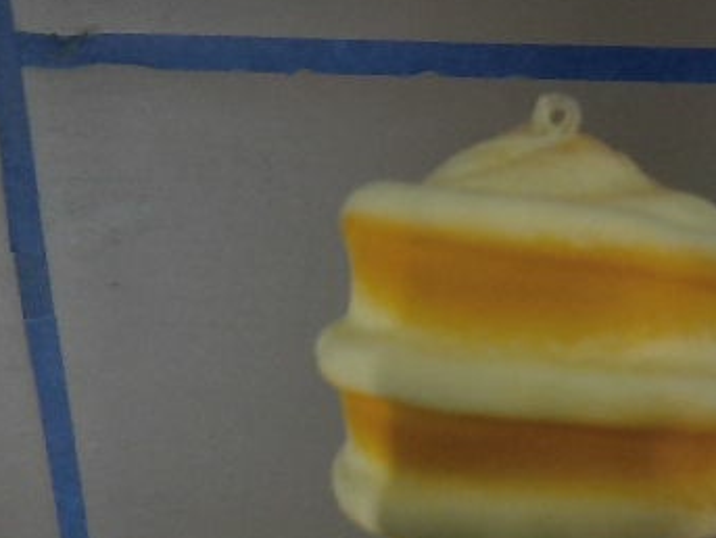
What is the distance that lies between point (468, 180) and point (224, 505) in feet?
0.804

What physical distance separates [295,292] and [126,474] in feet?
0.300

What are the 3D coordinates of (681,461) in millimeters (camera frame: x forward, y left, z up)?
(113, -39, -23)

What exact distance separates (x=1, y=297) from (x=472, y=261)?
241 millimetres

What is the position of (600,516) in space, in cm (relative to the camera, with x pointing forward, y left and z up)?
(11.3, -2.9, -3.0)

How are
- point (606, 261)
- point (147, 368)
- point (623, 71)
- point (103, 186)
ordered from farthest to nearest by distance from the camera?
point (147, 368) > point (103, 186) > point (623, 71) > point (606, 261)

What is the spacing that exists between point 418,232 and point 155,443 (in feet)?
0.786

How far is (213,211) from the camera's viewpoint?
30.2cm

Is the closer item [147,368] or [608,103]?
[608,103]

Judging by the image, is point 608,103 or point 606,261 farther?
point 608,103

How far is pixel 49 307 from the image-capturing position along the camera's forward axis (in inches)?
12.56

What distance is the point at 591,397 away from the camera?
0.112 metres

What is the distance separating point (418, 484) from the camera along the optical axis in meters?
0.117

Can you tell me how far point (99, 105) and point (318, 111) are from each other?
64 mm

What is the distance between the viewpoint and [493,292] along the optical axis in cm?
11.4

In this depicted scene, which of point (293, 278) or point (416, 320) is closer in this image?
point (416, 320)

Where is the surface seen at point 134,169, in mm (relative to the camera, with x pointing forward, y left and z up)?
(299, 66, 30)

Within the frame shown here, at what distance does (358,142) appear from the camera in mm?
289

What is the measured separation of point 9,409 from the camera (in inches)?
13.15

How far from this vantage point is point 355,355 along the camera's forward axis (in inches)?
4.72

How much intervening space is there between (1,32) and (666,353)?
235 millimetres

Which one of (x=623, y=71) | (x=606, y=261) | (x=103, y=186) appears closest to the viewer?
(x=606, y=261)

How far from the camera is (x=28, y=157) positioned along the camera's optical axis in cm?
30.1
